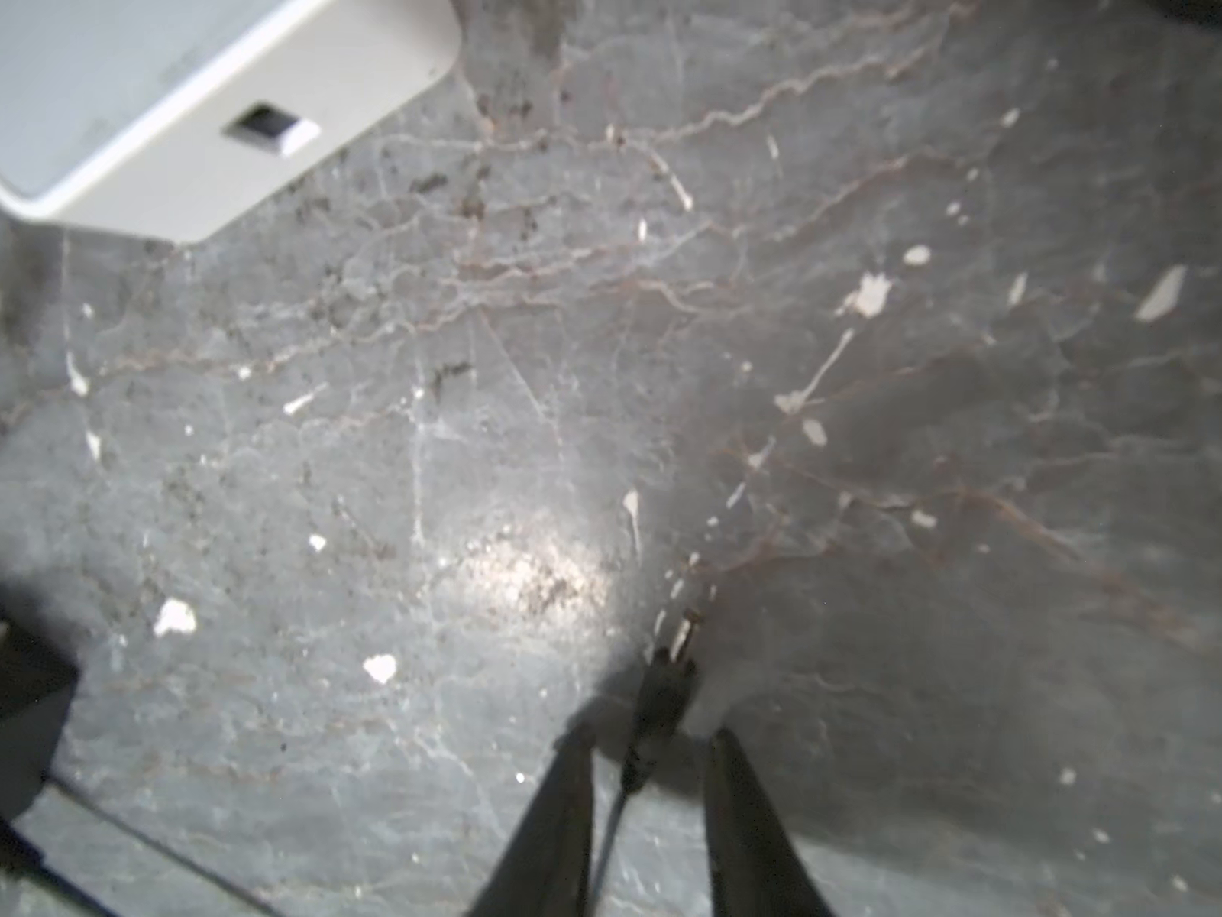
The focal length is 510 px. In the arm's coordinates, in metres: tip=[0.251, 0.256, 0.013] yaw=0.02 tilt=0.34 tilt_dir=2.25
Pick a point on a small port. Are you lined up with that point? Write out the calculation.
Small port: at (266, 128)
Spot straight below the gripper: (650, 741)
Gap right in the picture ≈ -0.057 m
Gap up in the picture ≈ 0.099 m
Picture right, in the arm's axes = (cos(yaw), sin(yaw)) = (cos(0.02), sin(0.02)) = (1.000, 0.020)
Picture up, in the arm's axes = (-sin(yaw), cos(yaw)) = (-0.020, 1.000)
Move = gap right * picture right + gap up * picture up = -0.057 * (1.000, 0.020) + 0.099 * (-0.020, 1.000) = (-0.059, 0.098) m
New position = tip + move = (0.251, 0.256) + (-0.059, 0.098) = (0.192, 0.354) m
Length of the move = sqrt((-0.059)^2 + 0.098^2) = 0.114 m
Lined up (within 0.02 m)? 0.114 >= 0.02, so no
